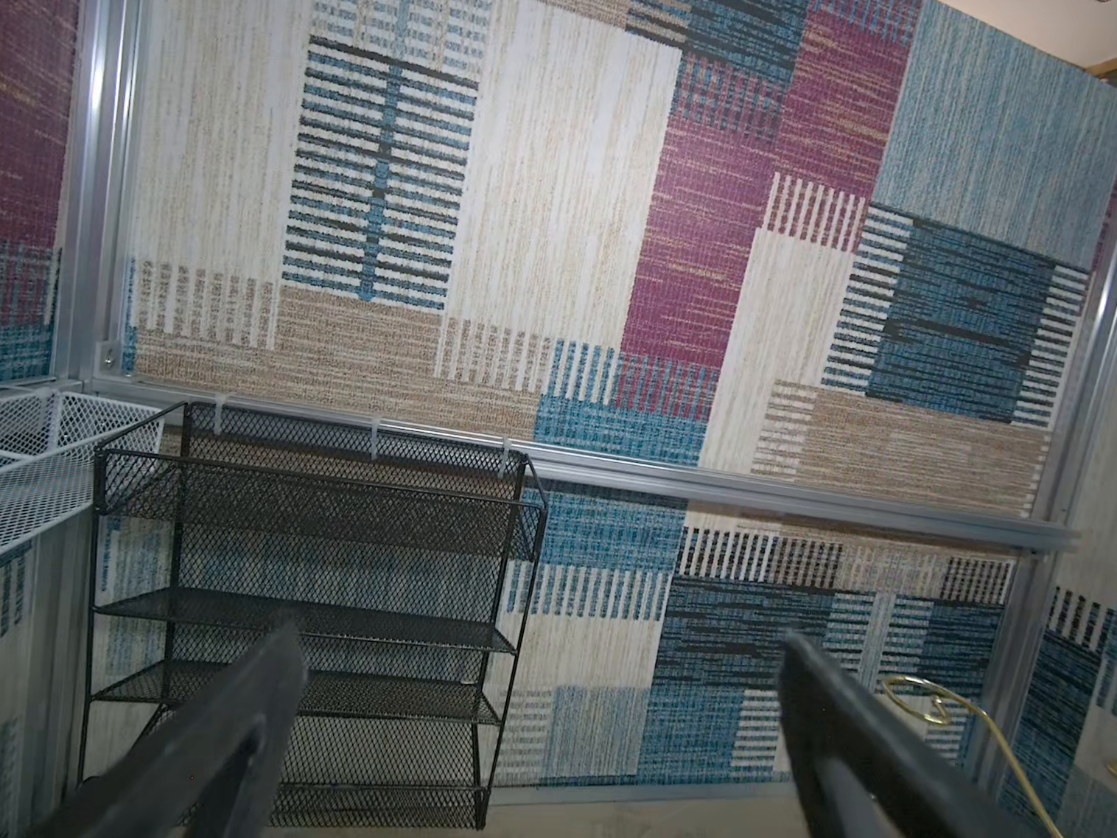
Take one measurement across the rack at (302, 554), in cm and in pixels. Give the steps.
Actual span ≈ 40.8 cm
Edge pixels: (90, 592), (517, 652)
Span in pixels = √((517 - 90)² + (652 - 592)²) = 431 px
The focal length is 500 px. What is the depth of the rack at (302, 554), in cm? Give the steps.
Distance = focal length × actual span / span in pixels = 500 × 40.8 / 431 = 47.3 cm
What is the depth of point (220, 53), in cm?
44.5
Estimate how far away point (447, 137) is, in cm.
49.0
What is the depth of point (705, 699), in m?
0.663
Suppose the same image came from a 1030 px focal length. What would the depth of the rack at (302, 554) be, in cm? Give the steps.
Distance = focal length × actual span / span in pixels = 1030 × 40.8 / 431 = 97.5 cm
